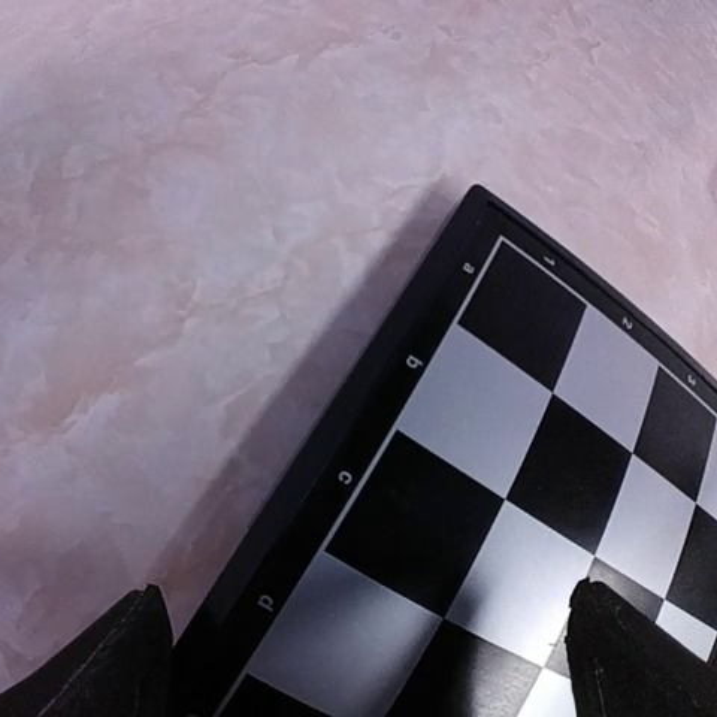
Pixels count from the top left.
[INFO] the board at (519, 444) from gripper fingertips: 5.8 centimeters
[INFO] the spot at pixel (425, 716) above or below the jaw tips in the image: below
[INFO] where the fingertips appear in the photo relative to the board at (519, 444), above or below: below
